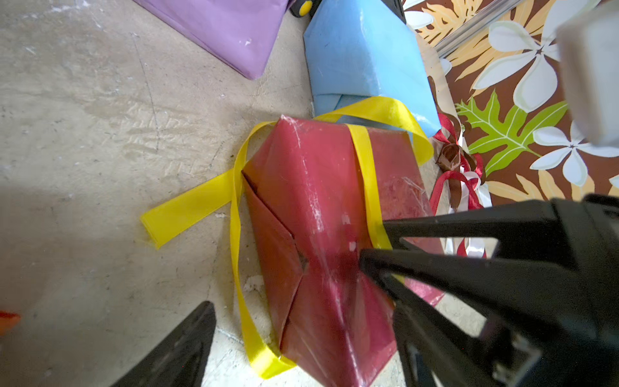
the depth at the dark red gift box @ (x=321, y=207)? 11.9cm.
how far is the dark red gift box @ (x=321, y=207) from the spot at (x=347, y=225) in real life 2.1cm.
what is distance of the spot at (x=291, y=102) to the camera 22.5cm.
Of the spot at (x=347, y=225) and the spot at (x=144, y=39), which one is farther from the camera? The spot at (x=144, y=39).
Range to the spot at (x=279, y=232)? 13.6cm.
